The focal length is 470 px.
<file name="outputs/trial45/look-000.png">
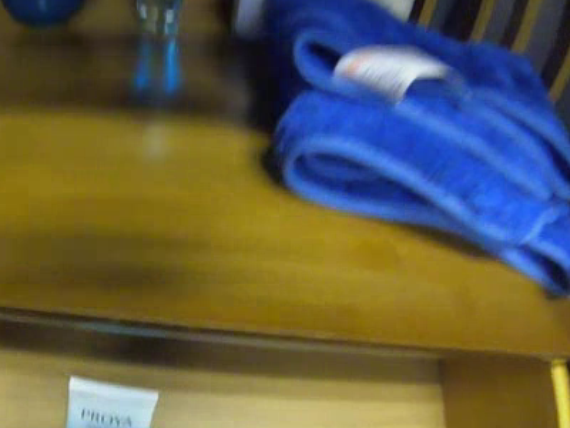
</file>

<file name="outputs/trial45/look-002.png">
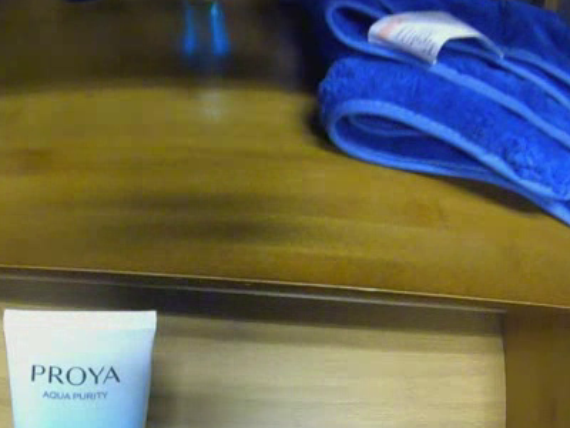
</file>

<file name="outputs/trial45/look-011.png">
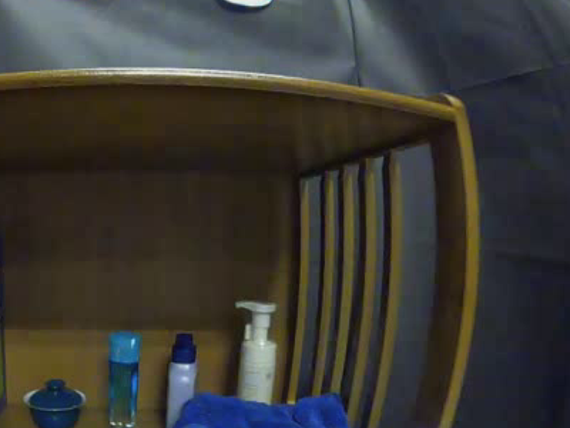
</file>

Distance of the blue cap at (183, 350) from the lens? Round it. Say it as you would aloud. Fifty centimetres.
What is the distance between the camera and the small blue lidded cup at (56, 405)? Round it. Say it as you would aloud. Forty-three centimetres.
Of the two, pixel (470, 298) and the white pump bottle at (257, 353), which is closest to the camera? Pixel (470, 298).
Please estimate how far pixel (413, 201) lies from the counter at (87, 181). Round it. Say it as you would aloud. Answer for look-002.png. Fifteen centimetres.
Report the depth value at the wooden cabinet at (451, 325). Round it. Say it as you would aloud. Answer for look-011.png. Thirty-three centimetres.
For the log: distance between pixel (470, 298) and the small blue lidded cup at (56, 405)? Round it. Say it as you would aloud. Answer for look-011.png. Forty-four centimetres.
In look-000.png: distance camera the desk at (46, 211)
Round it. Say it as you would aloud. Sixteen centimetres.
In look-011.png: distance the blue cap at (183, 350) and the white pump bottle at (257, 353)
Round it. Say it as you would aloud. Nine centimetres.
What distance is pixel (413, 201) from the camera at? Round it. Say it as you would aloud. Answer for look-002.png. Twenty-one centimetres.
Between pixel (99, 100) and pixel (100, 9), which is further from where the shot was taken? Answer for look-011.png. Pixel (100, 9).
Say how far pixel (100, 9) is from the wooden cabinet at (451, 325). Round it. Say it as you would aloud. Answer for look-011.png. One hundred twelve centimetres.
